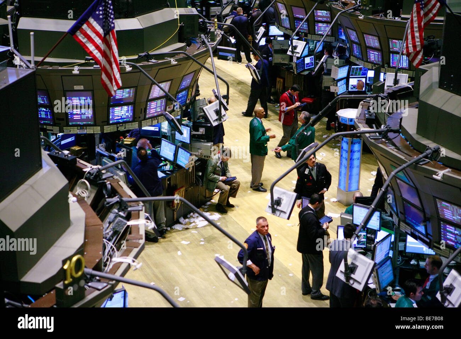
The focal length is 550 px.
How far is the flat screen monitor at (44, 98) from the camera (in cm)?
1079.7
